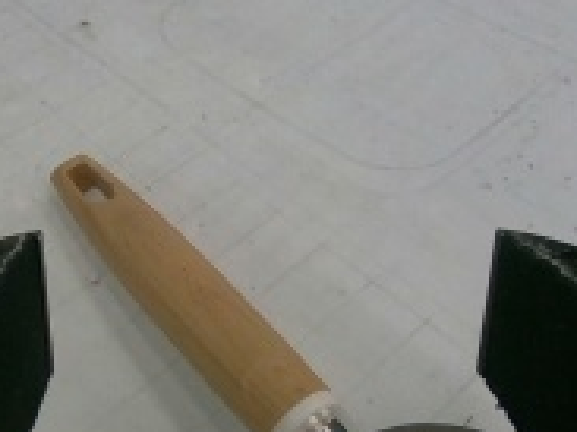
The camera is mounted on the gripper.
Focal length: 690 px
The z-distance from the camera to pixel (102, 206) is 0.20 meters.
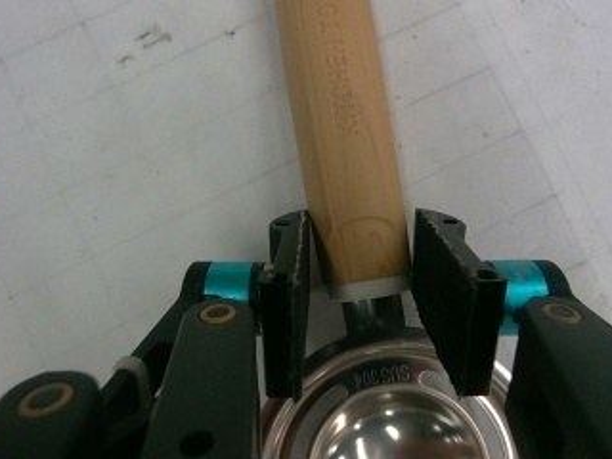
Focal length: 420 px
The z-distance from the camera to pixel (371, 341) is 0.09 meters.
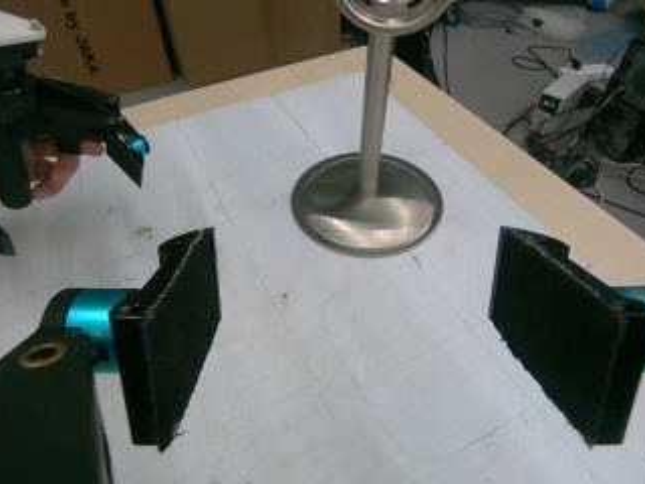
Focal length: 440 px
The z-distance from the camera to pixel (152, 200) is 0.44 meters.
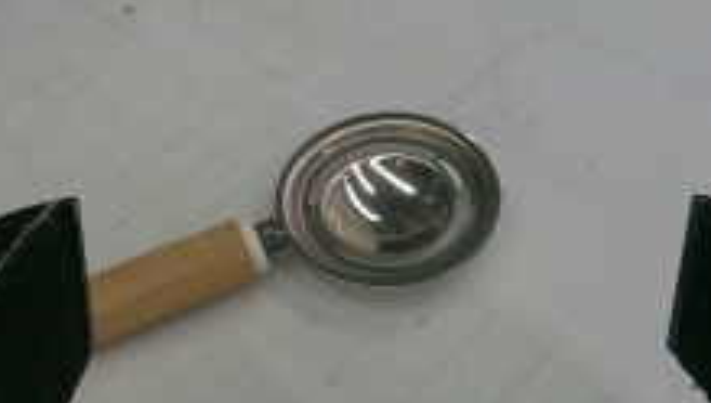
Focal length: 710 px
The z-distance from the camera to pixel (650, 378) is 0.19 meters.
